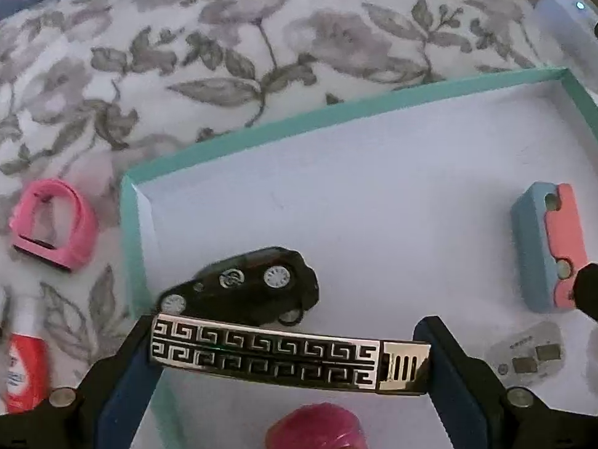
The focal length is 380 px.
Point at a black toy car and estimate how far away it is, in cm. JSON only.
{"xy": [266, 285], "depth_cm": 14.8}
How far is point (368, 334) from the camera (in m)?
0.168
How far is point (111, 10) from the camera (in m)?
0.271
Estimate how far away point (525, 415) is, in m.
0.062
